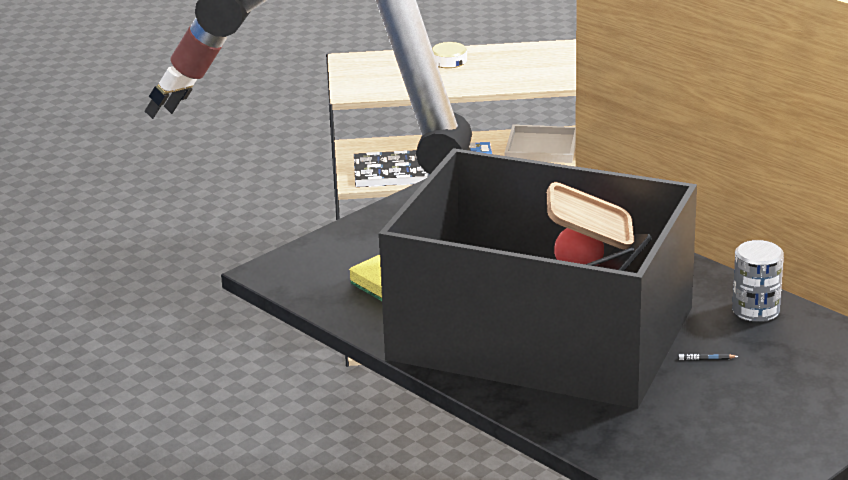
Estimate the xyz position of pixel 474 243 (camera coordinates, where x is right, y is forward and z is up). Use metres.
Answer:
(0.083, 2.967, -0.006)

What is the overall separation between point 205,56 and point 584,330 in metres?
0.901

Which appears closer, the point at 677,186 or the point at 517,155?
the point at 677,186

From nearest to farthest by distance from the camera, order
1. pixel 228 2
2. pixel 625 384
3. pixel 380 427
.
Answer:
pixel 625 384
pixel 228 2
pixel 380 427

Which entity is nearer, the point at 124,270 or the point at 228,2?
the point at 228,2

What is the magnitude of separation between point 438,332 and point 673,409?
36.5 centimetres

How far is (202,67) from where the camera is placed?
312.2 centimetres

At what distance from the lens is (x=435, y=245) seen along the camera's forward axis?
2.638m

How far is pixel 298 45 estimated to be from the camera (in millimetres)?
6301

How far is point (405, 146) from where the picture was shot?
447.1cm

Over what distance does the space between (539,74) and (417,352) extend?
1.635 meters

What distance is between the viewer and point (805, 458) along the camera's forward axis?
8.250 feet

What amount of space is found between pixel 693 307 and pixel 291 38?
368.4cm

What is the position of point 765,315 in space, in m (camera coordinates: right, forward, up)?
(0.531, 2.822, -0.117)

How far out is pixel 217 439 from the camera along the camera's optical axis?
4232mm

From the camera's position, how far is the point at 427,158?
10.150 feet

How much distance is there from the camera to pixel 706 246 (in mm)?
3445

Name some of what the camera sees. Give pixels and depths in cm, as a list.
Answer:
- can [757, 281]: 279.2 cm
